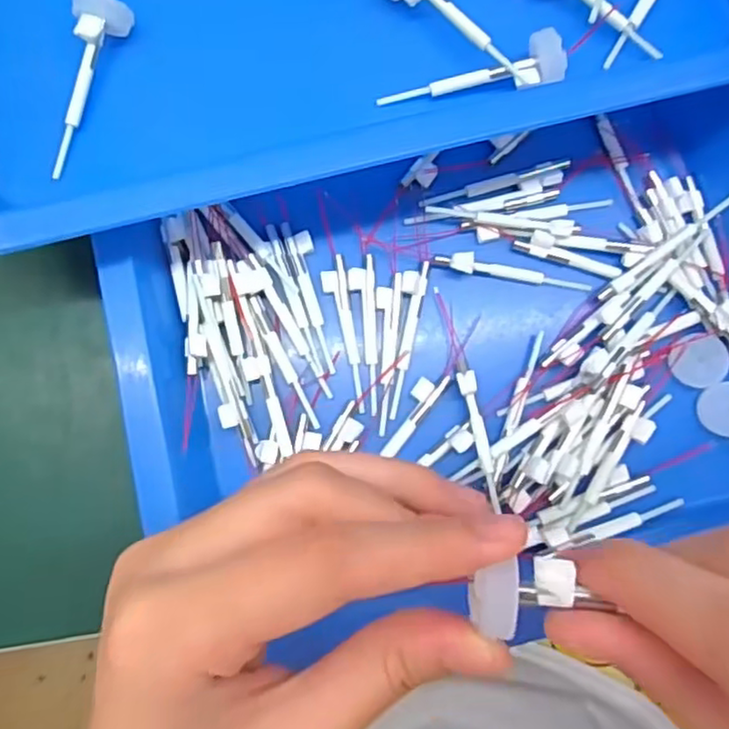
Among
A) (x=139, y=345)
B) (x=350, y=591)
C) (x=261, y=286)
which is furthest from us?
(x=261, y=286)

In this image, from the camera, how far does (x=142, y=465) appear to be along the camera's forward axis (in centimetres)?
23.0

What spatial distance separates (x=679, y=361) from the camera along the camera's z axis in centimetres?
27.1

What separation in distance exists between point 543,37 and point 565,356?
0.117 metres

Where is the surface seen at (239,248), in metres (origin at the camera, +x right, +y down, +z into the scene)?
(-0.051, -0.047, 0.262)

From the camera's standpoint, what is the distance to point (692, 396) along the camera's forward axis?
0.272 meters

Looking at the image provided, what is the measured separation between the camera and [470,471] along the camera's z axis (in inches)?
10.01

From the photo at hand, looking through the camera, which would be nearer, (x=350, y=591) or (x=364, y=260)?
(x=350, y=591)

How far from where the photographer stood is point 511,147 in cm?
27.2

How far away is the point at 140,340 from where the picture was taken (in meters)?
0.233

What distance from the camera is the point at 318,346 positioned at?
264 millimetres

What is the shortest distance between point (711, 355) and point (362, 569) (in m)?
0.192

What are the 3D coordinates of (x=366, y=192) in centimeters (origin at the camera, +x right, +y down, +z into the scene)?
(0.0, -7.1, 26.7)

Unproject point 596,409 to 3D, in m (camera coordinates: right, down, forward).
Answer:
(0.089, 0.016, 0.264)

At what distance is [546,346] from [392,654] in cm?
14.8

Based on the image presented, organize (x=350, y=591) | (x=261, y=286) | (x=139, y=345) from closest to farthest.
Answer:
(x=350, y=591) < (x=139, y=345) < (x=261, y=286)

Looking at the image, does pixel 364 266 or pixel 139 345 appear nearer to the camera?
pixel 139 345

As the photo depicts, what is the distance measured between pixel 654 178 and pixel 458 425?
0.429 ft

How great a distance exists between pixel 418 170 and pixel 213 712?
0.678ft

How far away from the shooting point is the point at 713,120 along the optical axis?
0.265m

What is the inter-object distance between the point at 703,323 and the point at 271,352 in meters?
0.171

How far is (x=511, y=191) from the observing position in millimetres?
274

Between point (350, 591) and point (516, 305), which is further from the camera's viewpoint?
point (516, 305)
